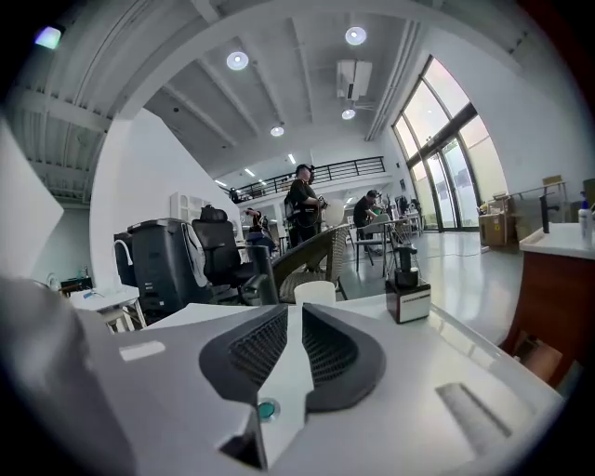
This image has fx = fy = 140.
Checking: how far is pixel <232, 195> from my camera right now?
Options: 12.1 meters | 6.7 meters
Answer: 6.7 meters
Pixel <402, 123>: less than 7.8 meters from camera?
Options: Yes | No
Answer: Yes
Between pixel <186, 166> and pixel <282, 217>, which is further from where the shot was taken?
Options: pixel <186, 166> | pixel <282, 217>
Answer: pixel <282, 217>
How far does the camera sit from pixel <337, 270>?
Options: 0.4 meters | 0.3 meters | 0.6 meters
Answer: 0.6 meters
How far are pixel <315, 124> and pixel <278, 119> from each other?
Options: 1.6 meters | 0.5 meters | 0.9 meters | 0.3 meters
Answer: 1.6 meters
